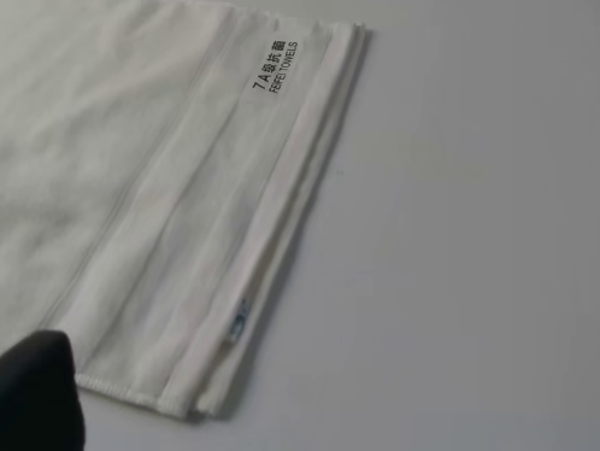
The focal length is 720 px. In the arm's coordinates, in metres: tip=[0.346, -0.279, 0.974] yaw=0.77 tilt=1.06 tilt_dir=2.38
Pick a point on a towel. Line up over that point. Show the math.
Towel: pixel (106, 163)
Going straight down, the gripper lands: below the picture
Gap right in the picture ≈ -0.178 m
Gap up in the picture ≈ 0.260 m
Picture right, in the arm's axes = (cos(yaw), sin(yaw)) = (cos(0.77), sin(0.77)) = (0.718, 0.696)
Picture up, in the arm's axes = (-sin(yaw), cos(yaw)) = (-0.696, 0.718)
Move = gap right × picture right + gap up × picture up = -0.178 × (0.718, 0.696) + 0.260 × (-0.696, 0.718) = (-0.309, 0.063) m
New position = tip + move = (0.346, -0.279) + (-0.309, 0.063) = (0.037, -0.216) m
Distance to move = √((-0.309)² + 0.063²) = 0.315 m
Lined up already (within 0.02 m)? 0.315 ≥ 0.02, so no
